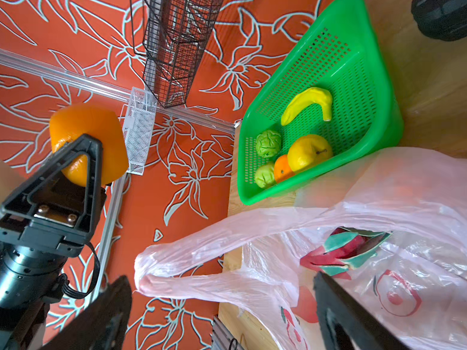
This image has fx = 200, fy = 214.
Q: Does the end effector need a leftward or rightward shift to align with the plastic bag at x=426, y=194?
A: right
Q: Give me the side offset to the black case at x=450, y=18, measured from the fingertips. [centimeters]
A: 24.7 to the right
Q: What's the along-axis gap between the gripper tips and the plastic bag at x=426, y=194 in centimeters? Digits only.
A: 6.8
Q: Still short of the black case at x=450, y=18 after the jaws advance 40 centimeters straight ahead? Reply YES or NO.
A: NO
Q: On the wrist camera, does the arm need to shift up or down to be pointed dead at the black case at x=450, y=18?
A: up
